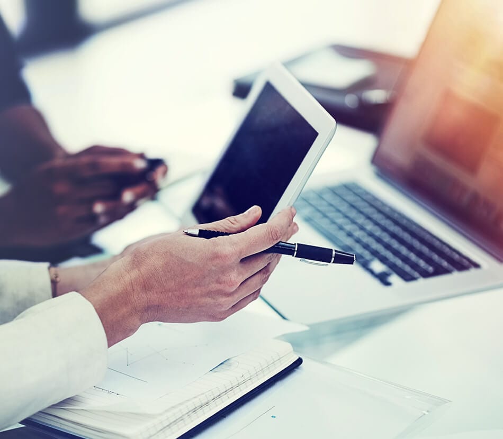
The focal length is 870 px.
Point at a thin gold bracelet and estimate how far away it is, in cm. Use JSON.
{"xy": [54, 279], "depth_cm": 78.6}
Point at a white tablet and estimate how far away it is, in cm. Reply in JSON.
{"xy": [266, 151], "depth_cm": 79.5}
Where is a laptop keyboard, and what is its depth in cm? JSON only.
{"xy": [379, 235], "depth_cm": 86.5}
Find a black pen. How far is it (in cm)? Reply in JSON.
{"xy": [289, 249], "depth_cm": 70.0}
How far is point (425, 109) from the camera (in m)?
0.96
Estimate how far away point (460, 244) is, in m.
0.88
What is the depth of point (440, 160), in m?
0.94
